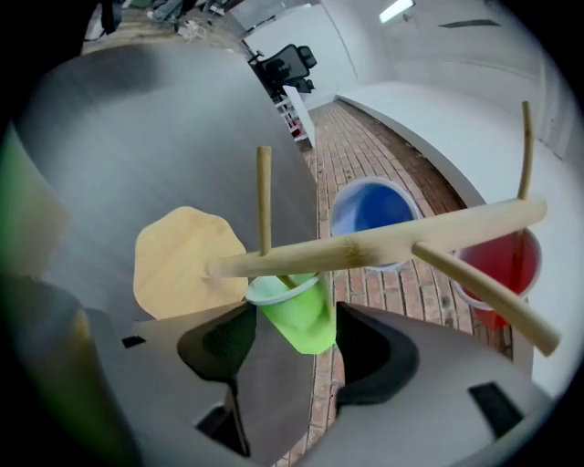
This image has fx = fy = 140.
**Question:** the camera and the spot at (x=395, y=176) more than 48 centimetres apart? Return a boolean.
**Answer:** True

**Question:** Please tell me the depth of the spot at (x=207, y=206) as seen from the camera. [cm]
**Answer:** Approximately 18.7 centimetres.

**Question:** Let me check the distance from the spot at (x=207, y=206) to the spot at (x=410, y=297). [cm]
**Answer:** They're about 58.2 centimetres apart.

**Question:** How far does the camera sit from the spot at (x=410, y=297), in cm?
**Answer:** About 35.0 centimetres from the camera.

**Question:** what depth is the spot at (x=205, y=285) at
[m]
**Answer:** Around 0.153 metres.

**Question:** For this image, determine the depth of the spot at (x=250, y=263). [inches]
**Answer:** That's 4.3 inches.

